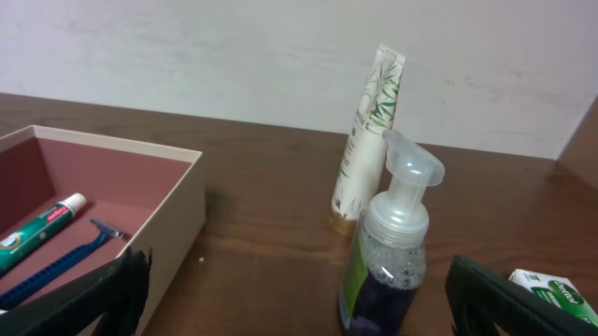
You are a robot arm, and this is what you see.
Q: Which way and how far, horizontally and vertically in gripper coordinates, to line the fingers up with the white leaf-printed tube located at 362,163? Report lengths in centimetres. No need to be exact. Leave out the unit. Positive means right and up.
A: 7, -5
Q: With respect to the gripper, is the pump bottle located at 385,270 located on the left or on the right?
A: right
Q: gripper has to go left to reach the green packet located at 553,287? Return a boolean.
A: False
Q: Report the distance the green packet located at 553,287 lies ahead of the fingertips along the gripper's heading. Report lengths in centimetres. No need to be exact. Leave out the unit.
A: 14
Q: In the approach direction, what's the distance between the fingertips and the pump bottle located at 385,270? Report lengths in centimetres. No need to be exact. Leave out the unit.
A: 8
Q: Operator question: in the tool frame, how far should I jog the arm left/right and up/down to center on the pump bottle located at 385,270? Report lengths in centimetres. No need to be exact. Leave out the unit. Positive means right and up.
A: 6, -7
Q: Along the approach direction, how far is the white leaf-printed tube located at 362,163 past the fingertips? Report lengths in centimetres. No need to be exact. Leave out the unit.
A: 21
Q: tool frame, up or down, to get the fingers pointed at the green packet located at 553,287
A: down
